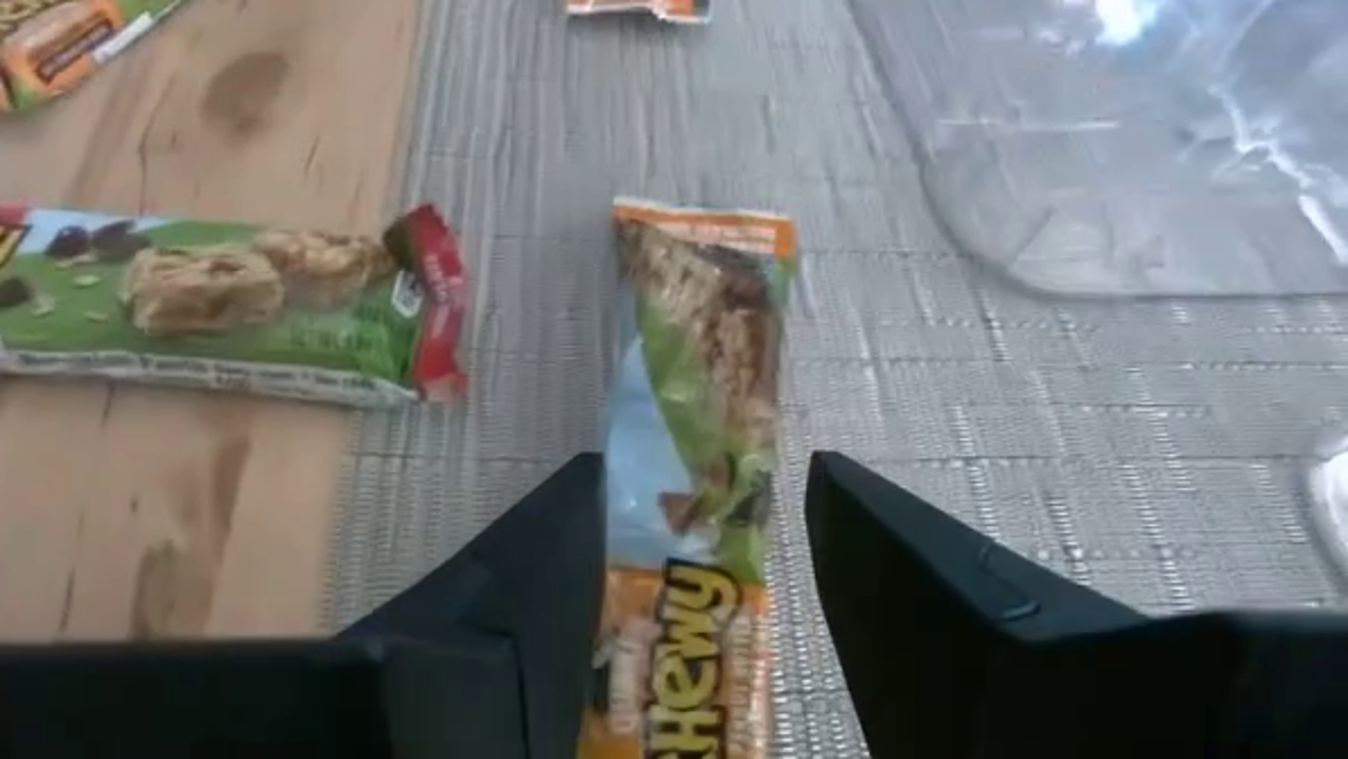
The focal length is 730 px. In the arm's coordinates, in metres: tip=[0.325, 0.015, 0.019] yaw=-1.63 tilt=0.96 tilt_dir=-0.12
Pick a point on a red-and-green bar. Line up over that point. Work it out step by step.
Red-and-green bar: at (172, 297)
Where the gripper would land: (694, 517)
Error right in the picture ≈ -0.094 m
Error up in the picture ≈ 0.037 m
Picture right, in the arm's axes = (cos(yaw), sin(yaw)) = (cos(-1.63), sin(-1.63)) = (-0.059, -0.998)
Picture up, in the arm's axes = (-sin(yaw), cos(yaw)) = (0.998, -0.059)
Move = error right × picture right + error up × picture up = -0.094 × (-0.059, -0.998) + 0.037 × (0.998, -0.059) = (0.042, 0.092) m
New position = tip + move = (0.325, 0.015) + (0.042, 0.092) = (0.367, 0.107) m
Length of the move = √(0.042² + 0.092²) = 0.101 m
Lined up before the move (within 0.02 m)? 0.101 ≥ 0.02, so no
